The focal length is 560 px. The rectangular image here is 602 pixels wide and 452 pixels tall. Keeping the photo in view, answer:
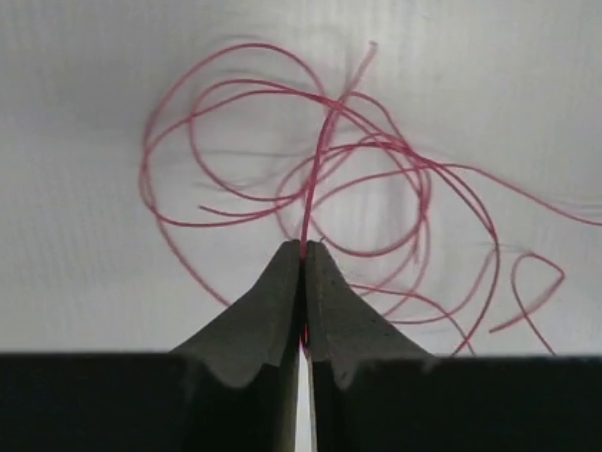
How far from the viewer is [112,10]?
194 millimetres

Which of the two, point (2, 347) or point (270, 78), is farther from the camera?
point (2, 347)

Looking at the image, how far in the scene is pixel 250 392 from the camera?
0.142ft

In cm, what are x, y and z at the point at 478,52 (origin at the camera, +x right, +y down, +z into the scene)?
(7.1, -6.9, 21.9)

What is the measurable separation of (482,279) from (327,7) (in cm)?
14.0

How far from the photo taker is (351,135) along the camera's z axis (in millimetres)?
225

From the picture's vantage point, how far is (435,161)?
23.4 cm

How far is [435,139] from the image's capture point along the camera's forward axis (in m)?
0.23

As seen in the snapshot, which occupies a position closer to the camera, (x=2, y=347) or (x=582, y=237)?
(x=2, y=347)

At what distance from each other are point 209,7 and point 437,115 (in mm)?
99

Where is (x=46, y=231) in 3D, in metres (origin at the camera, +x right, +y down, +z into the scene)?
(-0.100, 0.002, 0.222)

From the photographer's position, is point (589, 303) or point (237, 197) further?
point (589, 303)

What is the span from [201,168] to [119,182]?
0.03 m

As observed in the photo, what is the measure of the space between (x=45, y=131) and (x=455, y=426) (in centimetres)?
20.9

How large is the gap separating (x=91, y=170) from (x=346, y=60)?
0.349 feet

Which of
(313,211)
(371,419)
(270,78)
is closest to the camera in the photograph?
(371,419)

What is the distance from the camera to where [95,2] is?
0.630 ft

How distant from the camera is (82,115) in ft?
0.68

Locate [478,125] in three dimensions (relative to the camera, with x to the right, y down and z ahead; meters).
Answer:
(0.074, -0.042, 0.231)

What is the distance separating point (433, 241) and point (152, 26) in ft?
0.48

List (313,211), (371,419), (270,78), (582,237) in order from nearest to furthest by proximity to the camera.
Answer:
1. (371,419)
2. (270,78)
3. (313,211)
4. (582,237)

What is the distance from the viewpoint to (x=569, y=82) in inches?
9.02

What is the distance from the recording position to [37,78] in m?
0.20
